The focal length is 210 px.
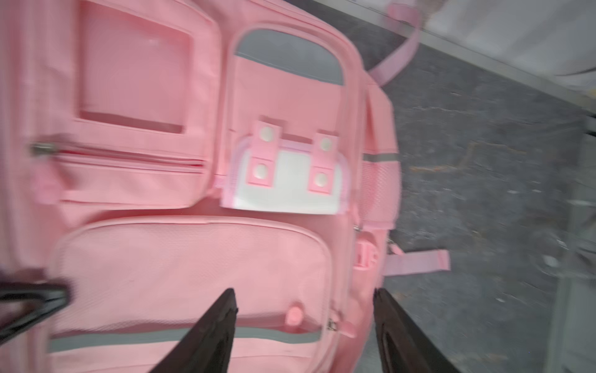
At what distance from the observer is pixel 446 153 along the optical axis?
29.5 centimetres

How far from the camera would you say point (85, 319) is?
165 mm

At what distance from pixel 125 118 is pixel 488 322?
47.1 cm

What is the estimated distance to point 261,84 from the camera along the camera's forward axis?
187 mm

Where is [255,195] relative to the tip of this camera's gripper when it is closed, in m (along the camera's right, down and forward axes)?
(-0.041, -0.039, 0.087)

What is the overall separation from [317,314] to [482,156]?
0.993 ft

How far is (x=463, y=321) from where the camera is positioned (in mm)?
286

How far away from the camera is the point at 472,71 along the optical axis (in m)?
0.307

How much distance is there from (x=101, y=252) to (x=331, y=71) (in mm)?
244

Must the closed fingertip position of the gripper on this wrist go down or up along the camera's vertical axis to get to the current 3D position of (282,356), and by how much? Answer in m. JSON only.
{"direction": "down", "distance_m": 0.098}

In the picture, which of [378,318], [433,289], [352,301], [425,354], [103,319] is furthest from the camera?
[433,289]

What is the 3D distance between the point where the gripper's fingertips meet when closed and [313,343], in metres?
0.138

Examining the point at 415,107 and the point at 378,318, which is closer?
the point at 378,318

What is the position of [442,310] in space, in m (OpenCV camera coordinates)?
(0.189, 0.163, 0.284)

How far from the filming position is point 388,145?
0.237 m

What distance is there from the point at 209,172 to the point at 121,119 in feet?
0.243

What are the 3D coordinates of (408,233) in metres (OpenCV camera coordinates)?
(0.144, 0.065, 0.285)

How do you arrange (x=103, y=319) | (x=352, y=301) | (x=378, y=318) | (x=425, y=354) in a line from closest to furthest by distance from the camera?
(x=425, y=354)
(x=378, y=318)
(x=103, y=319)
(x=352, y=301)

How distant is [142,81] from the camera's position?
16.6 centimetres

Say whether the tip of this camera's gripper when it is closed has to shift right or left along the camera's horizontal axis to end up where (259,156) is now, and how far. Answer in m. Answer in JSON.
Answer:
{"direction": "left", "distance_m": 0.038}

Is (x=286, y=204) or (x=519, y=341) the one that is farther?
(x=519, y=341)

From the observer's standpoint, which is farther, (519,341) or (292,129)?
(519,341)

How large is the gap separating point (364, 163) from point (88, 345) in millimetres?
281

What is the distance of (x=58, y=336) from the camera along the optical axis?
0.528 feet

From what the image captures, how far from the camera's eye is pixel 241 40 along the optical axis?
184 millimetres

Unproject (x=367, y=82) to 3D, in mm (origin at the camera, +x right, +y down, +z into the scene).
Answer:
(72, -102, 232)

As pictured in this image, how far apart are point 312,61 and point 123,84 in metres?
0.159
